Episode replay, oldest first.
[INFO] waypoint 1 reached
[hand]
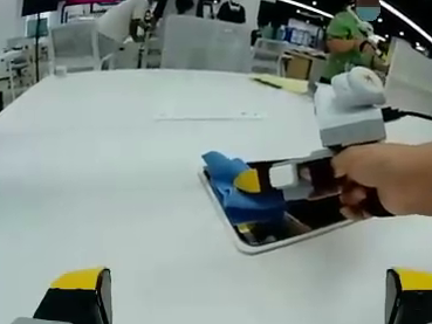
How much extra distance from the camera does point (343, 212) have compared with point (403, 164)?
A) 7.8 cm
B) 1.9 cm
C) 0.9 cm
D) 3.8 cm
A
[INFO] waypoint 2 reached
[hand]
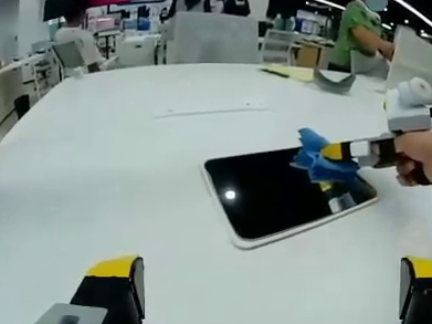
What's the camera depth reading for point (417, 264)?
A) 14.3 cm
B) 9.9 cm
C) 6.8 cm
C
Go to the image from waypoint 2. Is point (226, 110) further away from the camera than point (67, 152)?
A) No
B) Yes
B
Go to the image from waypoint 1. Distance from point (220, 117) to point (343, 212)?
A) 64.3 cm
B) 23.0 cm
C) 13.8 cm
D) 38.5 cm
D
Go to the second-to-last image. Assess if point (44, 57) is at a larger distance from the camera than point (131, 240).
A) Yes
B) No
A
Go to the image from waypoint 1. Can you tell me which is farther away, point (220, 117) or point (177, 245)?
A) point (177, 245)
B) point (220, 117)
B
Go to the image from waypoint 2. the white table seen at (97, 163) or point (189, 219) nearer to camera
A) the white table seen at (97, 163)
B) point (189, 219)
B
